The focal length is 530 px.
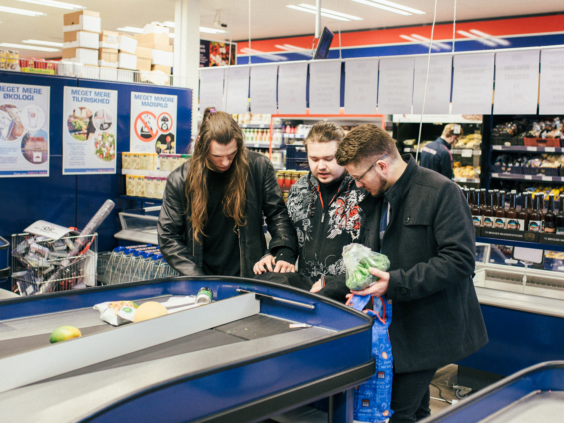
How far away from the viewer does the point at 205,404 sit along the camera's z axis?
138cm

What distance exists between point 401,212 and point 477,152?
6583 mm

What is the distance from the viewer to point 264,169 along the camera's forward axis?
293 centimetres

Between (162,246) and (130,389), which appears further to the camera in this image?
(162,246)

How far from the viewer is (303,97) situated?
509cm

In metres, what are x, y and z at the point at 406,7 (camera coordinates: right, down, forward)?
(2.22, -3.63, 9.46)

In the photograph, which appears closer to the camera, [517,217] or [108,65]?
[517,217]

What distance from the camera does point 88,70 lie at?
5426 mm

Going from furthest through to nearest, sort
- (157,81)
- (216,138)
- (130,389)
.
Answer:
(157,81) > (216,138) > (130,389)

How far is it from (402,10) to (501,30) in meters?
1.87

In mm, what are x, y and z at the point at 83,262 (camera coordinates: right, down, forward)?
(-1682, 432, 4558)

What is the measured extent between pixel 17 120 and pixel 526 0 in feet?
25.4

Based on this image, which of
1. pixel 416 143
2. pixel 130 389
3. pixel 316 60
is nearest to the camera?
pixel 130 389

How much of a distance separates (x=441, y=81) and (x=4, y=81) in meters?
3.60

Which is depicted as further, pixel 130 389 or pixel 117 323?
pixel 117 323

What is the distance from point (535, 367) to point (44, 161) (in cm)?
453

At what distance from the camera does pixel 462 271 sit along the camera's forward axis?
74.9 inches

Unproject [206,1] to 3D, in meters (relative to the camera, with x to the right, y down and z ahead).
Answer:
(-1.31, -3.63, 9.25)

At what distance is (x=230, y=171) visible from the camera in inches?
109

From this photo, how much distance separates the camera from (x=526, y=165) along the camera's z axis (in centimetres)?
759

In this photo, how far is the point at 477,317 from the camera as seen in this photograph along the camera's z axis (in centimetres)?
207

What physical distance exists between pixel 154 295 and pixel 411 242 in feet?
3.64

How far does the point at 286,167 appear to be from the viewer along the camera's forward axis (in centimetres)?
935
